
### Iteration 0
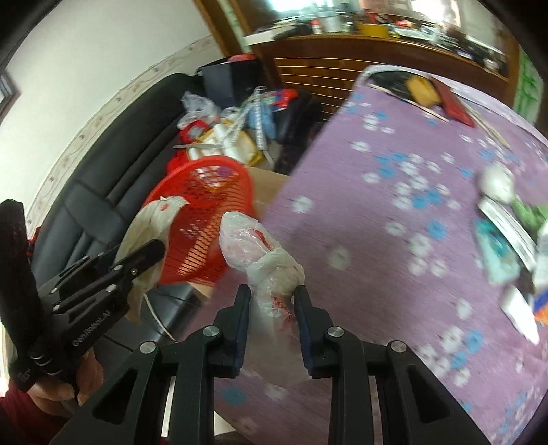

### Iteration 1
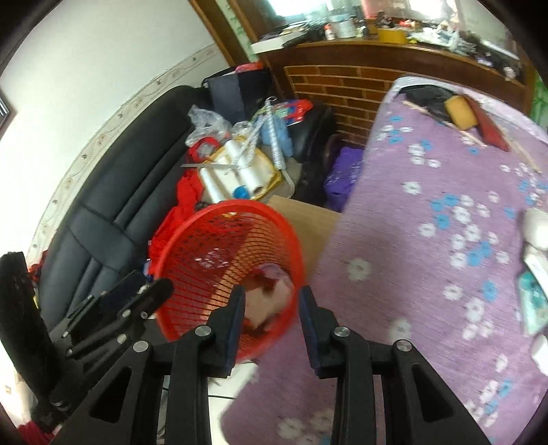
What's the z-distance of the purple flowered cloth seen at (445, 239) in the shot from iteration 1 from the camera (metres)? It's 0.183 m away.
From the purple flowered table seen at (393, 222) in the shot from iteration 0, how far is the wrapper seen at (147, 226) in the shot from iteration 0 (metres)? My estimate is 0.256 m.

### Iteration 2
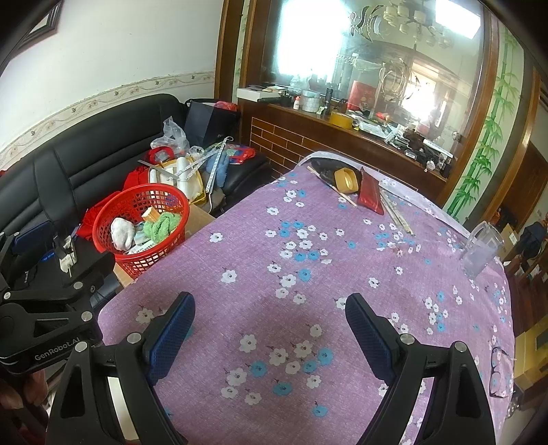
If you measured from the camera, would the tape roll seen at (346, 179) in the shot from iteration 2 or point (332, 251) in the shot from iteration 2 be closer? Going with point (332, 251) in the shot from iteration 2.
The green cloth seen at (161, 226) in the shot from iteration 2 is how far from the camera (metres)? The green cloth seen at (161, 226) in the shot from iteration 2 sits about 0.369 m away.
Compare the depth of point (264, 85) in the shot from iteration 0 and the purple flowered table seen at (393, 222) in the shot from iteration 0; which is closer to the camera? The purple flowered table seen at (393, 222) in the shot from iteration 0 is closer.
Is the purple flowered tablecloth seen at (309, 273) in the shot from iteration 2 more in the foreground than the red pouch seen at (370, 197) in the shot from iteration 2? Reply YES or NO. YES
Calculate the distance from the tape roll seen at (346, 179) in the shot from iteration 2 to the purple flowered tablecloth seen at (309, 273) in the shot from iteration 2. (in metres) I'd say 0.307 m.
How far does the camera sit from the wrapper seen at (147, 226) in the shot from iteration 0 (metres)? It's roughly 0.168 m from the lens.
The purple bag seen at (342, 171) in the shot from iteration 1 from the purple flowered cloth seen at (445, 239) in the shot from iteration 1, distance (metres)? Roughly 0.795 m in a straight line.
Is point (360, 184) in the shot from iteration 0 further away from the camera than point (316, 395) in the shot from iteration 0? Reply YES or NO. YES
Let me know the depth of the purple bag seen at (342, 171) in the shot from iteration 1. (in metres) Estimated at 0.904 m.
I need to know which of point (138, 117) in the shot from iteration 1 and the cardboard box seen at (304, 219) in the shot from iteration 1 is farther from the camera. Point (138, 117) in the shot from iteration 1 is further away.
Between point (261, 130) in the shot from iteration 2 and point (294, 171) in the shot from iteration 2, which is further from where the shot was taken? Probably point (261, 130) in the shot from iteration 2.
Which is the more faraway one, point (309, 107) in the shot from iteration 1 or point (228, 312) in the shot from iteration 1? Point (309, 107) in the shot from iteration 1 is the more distant one.
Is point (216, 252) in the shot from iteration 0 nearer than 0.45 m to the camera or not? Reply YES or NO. YES
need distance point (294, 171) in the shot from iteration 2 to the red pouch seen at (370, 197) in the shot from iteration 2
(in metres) 0.224 m or so.
